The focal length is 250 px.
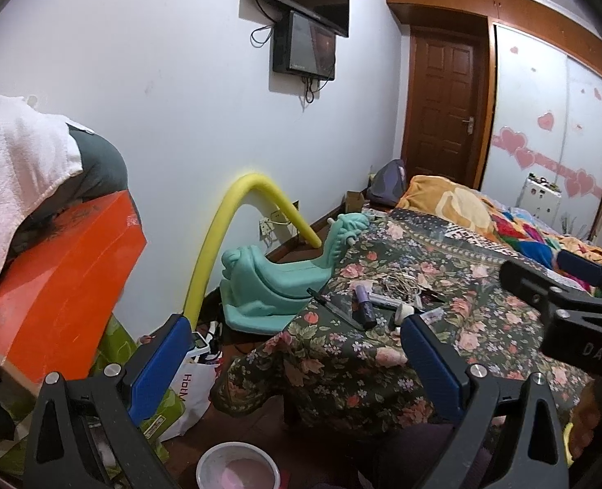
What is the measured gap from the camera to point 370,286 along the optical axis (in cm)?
48.0

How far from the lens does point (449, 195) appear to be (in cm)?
76.9

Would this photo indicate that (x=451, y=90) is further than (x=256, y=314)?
Yes

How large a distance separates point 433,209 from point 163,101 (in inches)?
35.80

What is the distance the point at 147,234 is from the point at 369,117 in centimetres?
189.5

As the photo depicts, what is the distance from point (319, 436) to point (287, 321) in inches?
18.02

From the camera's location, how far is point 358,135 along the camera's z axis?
1803 mm

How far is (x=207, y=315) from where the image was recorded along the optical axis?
3.260 ft

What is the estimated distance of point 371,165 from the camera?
7.371 feet

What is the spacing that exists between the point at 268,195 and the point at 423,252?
0.701 meters

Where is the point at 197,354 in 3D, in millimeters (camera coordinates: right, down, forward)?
(-361, 386, 768)

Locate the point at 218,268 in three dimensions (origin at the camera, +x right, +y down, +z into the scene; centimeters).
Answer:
(-34.0, 10.1, 100.6)

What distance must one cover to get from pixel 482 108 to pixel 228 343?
306.8 cm

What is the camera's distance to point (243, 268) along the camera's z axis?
2.689 feet

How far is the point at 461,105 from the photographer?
6.838 ft

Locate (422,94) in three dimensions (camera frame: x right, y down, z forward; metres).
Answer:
(1.407, -1.729, 2.291)

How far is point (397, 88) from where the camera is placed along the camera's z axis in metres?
2.303

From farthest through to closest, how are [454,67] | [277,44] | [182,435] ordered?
[454,67] → [277,44] → [182,435]

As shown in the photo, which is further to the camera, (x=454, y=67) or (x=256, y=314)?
(x=454, y=67)

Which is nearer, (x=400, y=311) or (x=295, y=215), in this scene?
(x=400, y=311)

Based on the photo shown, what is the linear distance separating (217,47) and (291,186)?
79.3 cm

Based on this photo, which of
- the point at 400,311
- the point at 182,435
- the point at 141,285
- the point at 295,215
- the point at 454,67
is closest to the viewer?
the point at 400,311

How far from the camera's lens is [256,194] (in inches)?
42.29
